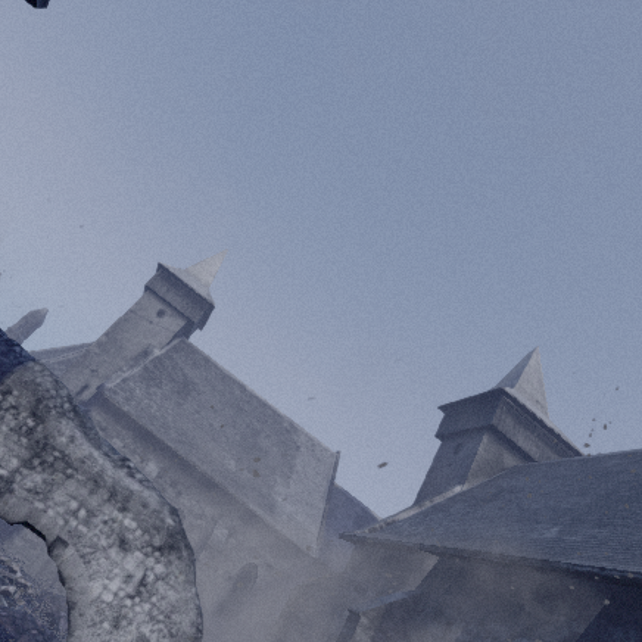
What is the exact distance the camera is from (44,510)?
5318mm

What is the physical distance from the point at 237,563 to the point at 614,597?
18185mm

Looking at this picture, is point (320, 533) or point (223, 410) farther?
point (223, 410)

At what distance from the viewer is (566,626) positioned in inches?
343

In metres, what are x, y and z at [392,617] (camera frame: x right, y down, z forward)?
(1.64, 7.01, 11.99)

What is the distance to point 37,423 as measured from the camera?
18.5 ft

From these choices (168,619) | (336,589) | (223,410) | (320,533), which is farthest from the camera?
(223,410)

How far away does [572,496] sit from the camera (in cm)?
1319

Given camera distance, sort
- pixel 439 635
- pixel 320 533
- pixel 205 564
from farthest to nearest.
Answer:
1. pixel 320 533
2. pixel 205 564
3. pixel 439 635

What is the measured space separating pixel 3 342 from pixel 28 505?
6.95 feet

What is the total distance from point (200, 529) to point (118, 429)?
20.1 feet

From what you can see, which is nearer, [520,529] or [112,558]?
[112,558]

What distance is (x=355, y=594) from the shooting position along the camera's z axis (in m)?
15.0

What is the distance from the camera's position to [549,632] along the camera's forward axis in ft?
29.2

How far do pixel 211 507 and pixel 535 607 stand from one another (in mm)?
16906

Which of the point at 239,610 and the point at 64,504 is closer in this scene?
the point at 64,504

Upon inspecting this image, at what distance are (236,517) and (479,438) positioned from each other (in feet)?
39.5

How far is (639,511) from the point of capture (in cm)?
1056

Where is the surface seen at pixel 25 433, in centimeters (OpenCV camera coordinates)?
(-355, 133, 556)

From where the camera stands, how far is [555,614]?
355 inches

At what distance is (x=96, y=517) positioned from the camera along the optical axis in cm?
545

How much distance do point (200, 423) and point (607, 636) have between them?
2054cm

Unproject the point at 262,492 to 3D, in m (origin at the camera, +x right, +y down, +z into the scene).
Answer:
(-3.09, 8.65, 24.78)
